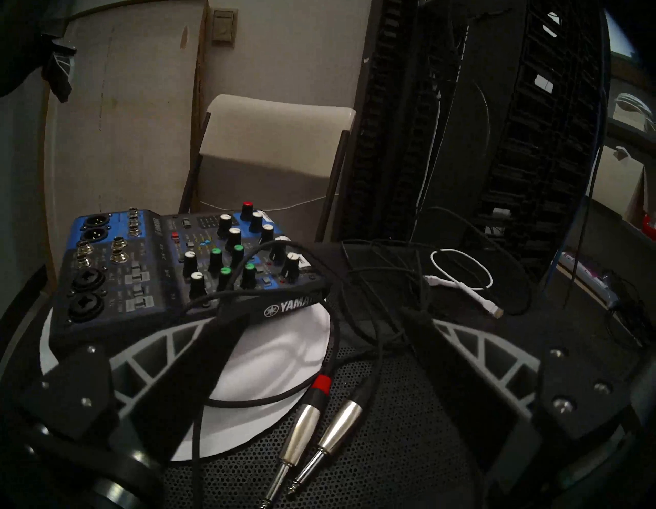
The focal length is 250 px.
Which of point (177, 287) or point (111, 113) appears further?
point (111, 113)

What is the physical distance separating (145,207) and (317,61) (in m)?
0.839

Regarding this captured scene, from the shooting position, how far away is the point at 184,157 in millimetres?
804

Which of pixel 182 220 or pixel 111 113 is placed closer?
pixel 182 220

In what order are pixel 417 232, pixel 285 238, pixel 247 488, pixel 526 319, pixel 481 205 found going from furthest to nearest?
pixel 417 232 > pixel 481 205 > pixel 526 319 > pixel 285 238 > pixel 247 488

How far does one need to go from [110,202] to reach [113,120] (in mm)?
286

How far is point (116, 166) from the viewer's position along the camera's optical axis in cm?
75.6

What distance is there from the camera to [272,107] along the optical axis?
0.732m

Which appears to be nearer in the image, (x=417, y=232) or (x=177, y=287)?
(x=177, y=287)

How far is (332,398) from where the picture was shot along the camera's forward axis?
0.172 m

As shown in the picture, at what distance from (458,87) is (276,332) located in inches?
19.73

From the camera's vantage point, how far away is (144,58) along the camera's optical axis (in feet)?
2.171

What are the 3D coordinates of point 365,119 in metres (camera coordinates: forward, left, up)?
(0.916, -0.156, 0.494)

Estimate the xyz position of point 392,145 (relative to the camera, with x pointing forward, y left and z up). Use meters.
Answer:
(0.953, -0.269, 0.408)

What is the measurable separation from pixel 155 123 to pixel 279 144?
0.439 metres

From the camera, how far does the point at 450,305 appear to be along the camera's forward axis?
281 mm

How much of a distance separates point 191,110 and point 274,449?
0.947 meters

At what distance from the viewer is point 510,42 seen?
0.280 metres

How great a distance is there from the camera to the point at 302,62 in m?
0.876

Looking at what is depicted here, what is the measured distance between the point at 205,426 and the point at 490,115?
50.0cm

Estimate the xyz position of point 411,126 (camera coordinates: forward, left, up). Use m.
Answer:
(0.939, -0.343, 0.482)

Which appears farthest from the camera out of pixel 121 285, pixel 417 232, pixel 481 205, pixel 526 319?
pixel 417 232

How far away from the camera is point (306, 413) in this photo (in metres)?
0.147
